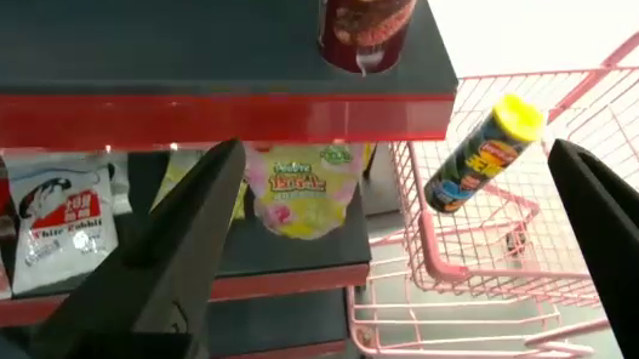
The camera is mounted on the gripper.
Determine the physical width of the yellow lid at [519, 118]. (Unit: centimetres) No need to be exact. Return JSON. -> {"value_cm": 6}
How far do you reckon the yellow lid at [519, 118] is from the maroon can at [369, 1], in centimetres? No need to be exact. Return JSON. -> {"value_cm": 29}
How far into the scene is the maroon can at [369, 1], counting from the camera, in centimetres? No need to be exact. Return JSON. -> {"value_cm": 24}
